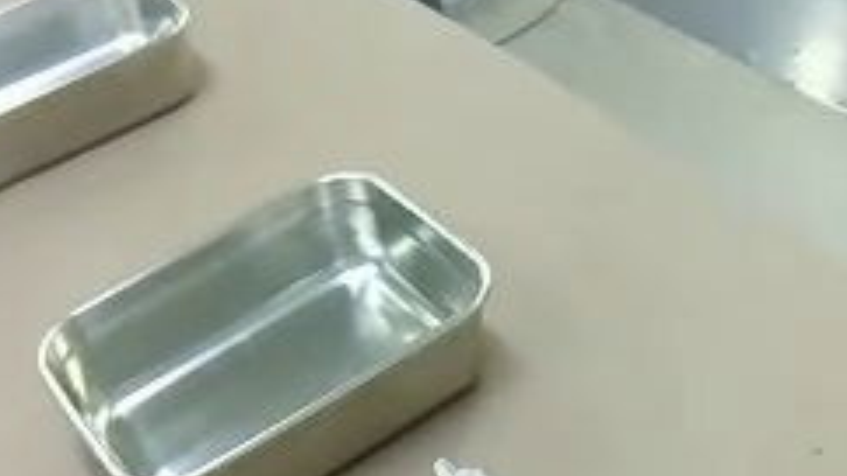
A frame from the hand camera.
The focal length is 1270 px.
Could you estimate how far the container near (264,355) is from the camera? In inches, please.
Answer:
24.0 inches
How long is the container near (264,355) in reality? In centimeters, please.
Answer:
18.9 centimeters
